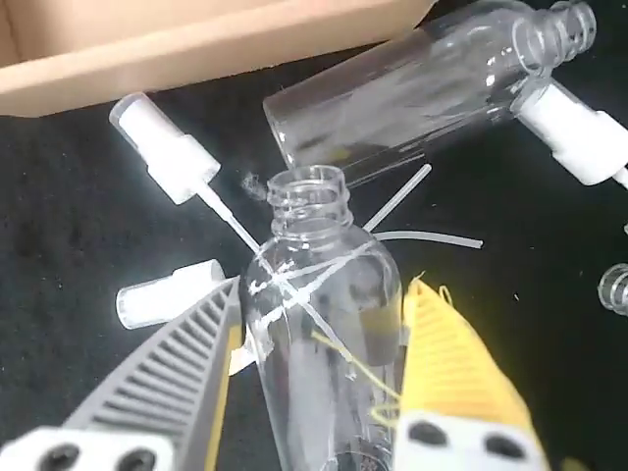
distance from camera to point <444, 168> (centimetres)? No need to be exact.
about 21 cm

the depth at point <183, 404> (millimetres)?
about 87 mm

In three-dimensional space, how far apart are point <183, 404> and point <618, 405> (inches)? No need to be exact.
about 8 in

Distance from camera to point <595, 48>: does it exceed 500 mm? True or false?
false

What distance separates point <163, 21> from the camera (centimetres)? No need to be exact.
about 22 cm

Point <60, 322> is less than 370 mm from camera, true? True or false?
true

